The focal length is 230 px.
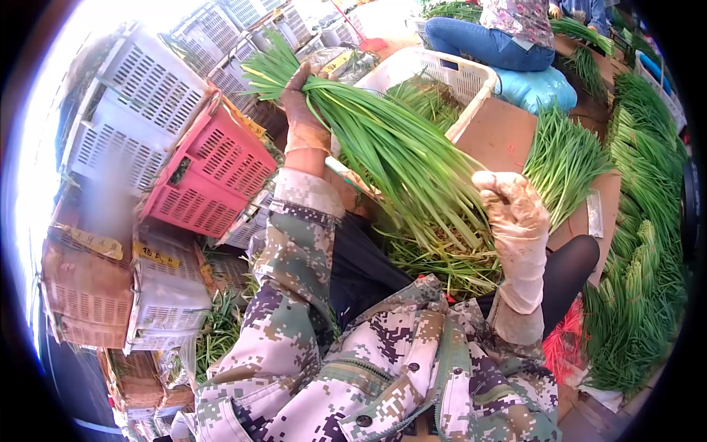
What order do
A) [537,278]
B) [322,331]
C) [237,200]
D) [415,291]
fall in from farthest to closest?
[237,200], [415,291], [322,331], [537,278]

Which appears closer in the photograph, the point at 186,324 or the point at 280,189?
the point at 280,189

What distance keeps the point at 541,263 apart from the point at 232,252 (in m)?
1.128

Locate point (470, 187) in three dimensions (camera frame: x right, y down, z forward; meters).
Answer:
(0.156, -0.036, 0.274)

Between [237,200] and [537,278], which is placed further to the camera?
[237,200]

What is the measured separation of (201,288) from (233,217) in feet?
0.968

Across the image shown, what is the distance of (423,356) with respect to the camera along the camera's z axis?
9.20 inches

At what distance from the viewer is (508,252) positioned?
20.0 cm

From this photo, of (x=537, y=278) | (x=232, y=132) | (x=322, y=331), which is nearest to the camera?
(x=537, y=278)

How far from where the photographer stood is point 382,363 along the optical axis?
22.6 centimetres

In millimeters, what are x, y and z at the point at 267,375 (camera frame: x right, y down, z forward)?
(-88, 165, 177)

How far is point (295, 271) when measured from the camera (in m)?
0.299

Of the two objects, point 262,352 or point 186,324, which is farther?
point 186,324

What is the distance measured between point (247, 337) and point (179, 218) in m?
0.617

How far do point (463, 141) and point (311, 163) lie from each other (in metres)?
0.525

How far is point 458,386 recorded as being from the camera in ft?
0.567

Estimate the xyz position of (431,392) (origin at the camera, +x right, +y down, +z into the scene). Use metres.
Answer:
(0.085, 0.193, 0.178)

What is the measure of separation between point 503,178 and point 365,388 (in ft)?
0.876

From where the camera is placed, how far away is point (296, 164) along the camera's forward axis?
31.4 centimetres

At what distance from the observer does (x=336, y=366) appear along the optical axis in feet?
0.680

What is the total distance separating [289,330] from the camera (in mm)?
229

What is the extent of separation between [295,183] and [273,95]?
16.3 centimetres

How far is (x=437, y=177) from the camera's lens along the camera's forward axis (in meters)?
0.278
